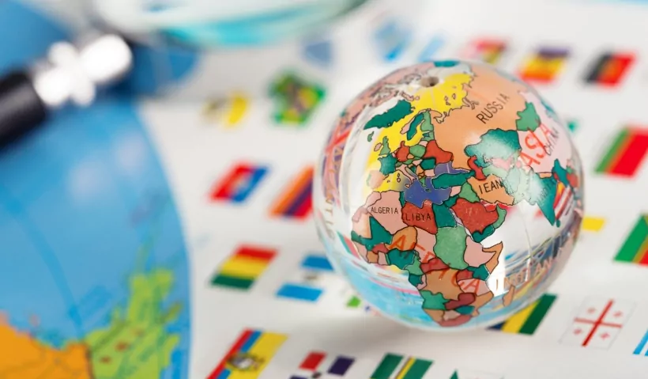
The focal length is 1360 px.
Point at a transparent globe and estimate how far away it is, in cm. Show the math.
Location: (449, 196)
Edges: (435, 63), (463, 327)
Apparent size = sqrt((463 - 435)^2 + (327 - 63)^2) = 265 px
Physical size ≈ 4.5 cm
Depth = focal length * physical size / apparent size = 1360 * 4.5 / 265 = 23.1 cm
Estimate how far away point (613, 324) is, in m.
0.25
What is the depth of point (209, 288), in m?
0.28
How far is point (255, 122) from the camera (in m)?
0.33
